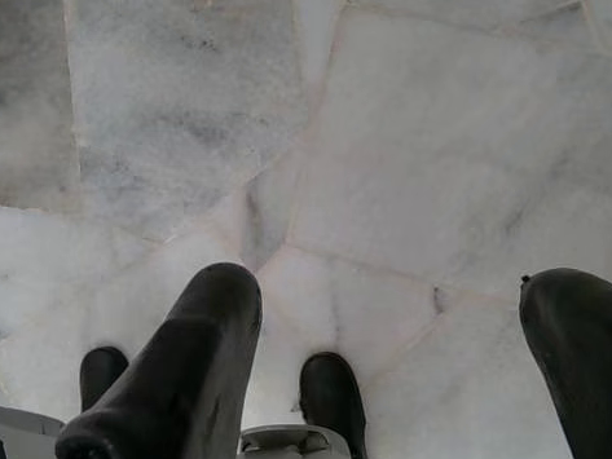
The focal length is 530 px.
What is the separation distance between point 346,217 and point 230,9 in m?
0.32

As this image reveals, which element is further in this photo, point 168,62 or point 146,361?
point 168,62

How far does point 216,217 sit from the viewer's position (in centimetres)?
68.4

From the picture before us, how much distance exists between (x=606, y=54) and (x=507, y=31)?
4.82 inches

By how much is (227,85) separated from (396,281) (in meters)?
0.34

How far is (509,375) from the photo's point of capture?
0.63m

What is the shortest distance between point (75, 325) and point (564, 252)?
2.100 ft

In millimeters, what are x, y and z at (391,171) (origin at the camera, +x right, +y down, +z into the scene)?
(108, -73, 662)

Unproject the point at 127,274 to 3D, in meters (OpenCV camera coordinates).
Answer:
(-0.239, 0.061, 0.695)

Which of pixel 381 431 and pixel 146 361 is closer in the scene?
pixel 146 361

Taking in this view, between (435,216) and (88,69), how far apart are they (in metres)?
0.51

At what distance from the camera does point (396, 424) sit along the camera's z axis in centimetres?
64.6

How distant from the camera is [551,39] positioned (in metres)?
0.65

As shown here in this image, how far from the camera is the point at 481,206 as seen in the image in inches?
25.51

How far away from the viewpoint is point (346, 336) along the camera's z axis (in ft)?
2.16

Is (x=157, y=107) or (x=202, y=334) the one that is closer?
(x=202, y=334)

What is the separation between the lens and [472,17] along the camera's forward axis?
66.2 cm

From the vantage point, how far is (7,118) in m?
0.73

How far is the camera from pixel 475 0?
662 millimetres

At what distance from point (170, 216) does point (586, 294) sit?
648mm

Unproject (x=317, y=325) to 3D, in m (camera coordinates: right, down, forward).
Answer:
(0.015, 0.122, 0.663)
